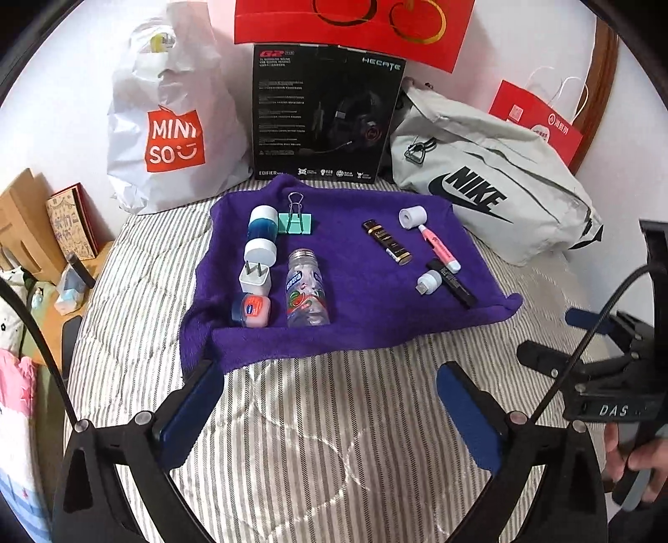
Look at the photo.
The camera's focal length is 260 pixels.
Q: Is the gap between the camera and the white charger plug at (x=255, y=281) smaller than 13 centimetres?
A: No
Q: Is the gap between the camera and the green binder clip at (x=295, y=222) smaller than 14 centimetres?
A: No
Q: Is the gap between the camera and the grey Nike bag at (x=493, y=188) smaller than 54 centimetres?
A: Yes
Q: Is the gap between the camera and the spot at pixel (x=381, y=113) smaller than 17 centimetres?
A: No
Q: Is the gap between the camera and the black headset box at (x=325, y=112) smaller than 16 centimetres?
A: No
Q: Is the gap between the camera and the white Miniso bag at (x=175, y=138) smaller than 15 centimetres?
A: No
